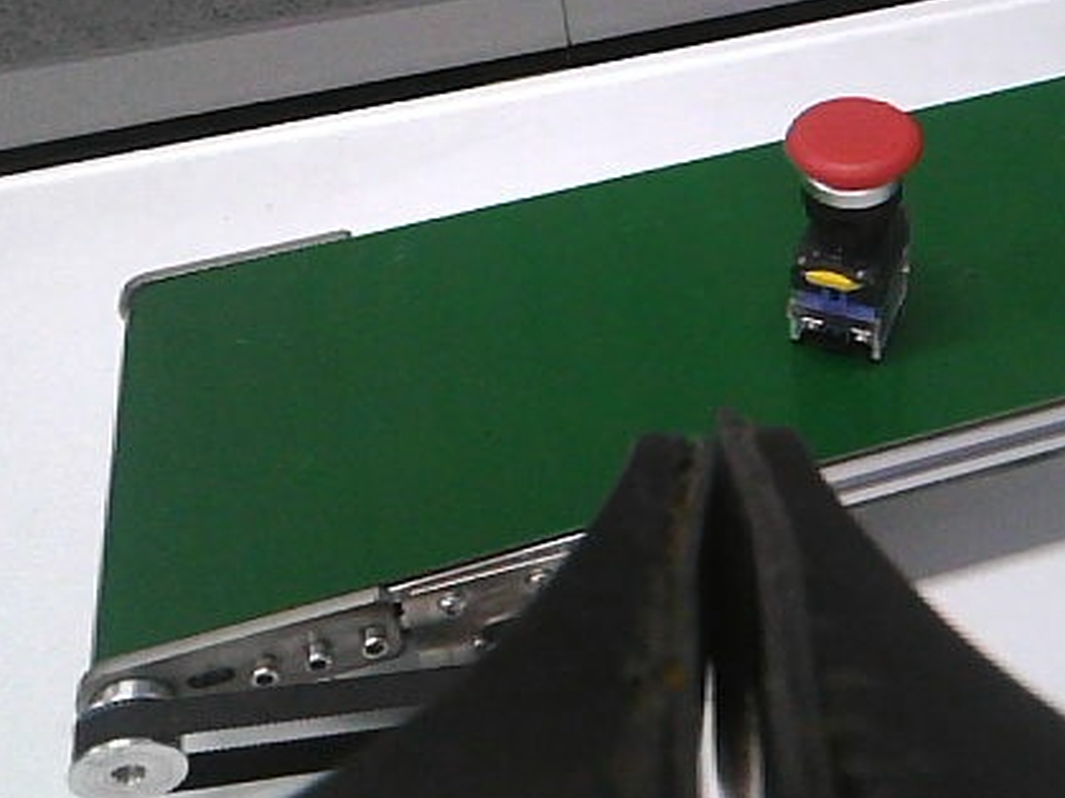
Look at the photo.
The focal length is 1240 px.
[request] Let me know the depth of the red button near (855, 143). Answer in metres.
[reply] Roughly 0.334 m.
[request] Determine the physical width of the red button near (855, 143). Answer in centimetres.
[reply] Roughly 3.7 cm.
